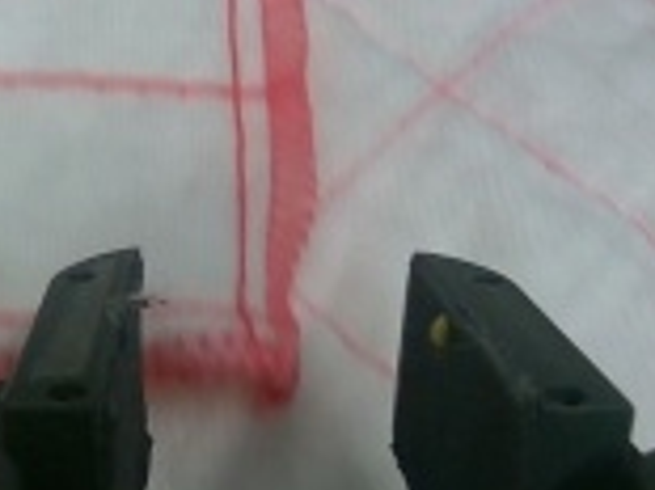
more distant of the spot at (31,73) / the spot at (31,348): the spot at (31,73)
farther one between the spot at (602,420) and the spot at (40,19): the spot at (40,19)
additional distance the spot at (327,348) beyond the spot at (581,373): 5.0 cm
camera range to the spot at (614,61): 16.9 cm
the spot at (581,373) ↔ the spot at (327,348) distance: 5.4 cm
